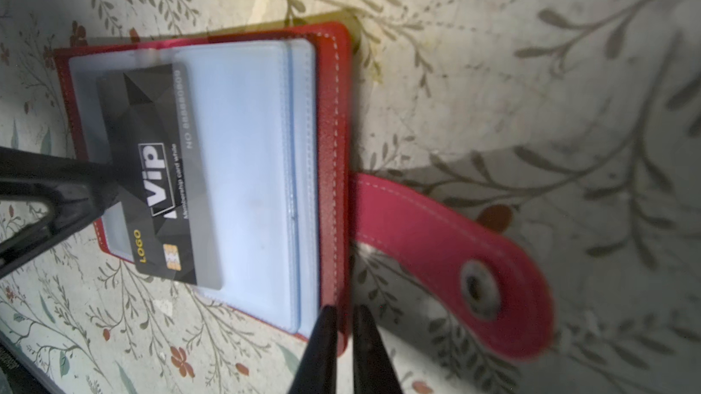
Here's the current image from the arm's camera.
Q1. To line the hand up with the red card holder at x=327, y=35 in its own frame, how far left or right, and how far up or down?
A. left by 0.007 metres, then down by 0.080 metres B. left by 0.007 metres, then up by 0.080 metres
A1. B

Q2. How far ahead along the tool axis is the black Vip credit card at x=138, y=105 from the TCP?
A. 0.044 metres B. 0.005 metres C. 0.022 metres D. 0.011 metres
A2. A

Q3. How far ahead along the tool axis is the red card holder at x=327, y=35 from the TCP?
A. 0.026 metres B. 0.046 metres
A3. A

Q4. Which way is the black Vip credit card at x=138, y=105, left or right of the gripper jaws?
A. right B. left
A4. B

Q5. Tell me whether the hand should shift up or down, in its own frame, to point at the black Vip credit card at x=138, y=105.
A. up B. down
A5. A

